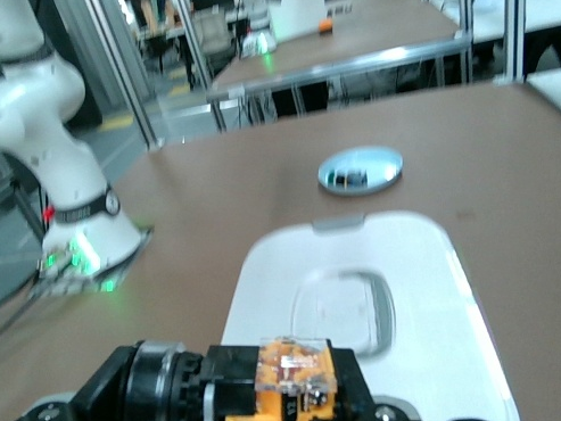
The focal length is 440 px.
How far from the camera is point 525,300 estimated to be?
578 mm

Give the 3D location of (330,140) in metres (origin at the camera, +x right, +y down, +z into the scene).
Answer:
(0.134, -0.188, 1.187)

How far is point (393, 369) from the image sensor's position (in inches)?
14.03

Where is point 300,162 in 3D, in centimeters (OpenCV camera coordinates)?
(5.1, -12.2, 111.7)

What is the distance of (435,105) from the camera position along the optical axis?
123.0 centimetres

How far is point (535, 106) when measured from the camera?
1077 millimetres

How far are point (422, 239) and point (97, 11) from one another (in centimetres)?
124.0

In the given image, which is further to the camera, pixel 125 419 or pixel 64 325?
pixel 64 325

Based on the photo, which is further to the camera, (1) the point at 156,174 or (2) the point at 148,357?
(1) the point at 156,174

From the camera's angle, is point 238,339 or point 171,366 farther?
point 238,339

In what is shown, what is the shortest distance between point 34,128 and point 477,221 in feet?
2.50

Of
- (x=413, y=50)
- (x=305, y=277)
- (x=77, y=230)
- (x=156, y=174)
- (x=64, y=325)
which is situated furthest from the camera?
(x=413, y=50)

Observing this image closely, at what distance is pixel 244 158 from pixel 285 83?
3.029 ft

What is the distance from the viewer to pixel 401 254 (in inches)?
18.65

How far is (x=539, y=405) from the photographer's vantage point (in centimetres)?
45.8

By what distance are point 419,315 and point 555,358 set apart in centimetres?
22.4

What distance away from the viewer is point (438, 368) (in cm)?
34.7

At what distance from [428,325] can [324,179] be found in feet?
2.01

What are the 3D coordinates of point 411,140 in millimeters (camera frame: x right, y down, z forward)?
(315, -169, 1070)

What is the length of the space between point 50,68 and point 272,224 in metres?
0.49

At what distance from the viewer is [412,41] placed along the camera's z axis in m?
2.00

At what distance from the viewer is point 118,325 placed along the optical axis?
0.73 metres

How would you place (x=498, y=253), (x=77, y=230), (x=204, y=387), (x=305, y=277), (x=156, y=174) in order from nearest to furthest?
(x=204, y=387) < (x=305, y=277) < (x=498, y=253) < (x=77, y=230) < (x=156, y=174)
